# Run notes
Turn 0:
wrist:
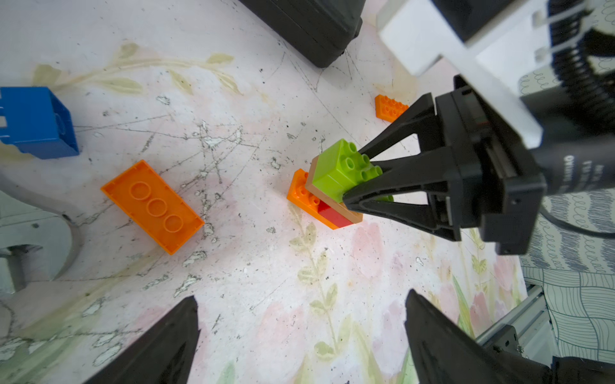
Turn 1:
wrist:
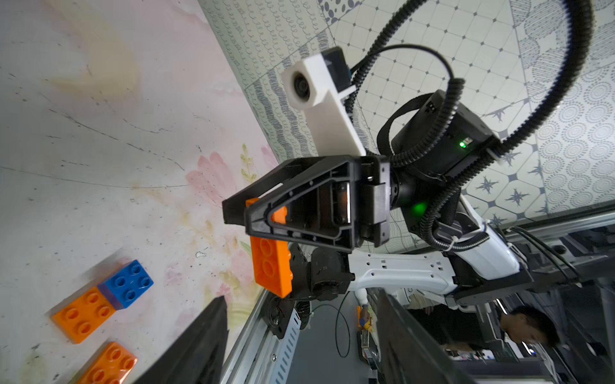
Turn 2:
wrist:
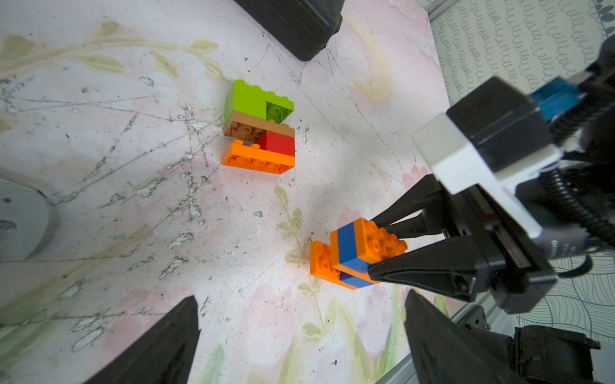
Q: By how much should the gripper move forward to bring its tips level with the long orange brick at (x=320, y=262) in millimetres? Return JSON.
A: {"value_mm": 93}
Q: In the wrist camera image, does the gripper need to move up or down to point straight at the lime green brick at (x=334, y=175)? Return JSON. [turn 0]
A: {"value": "up"}
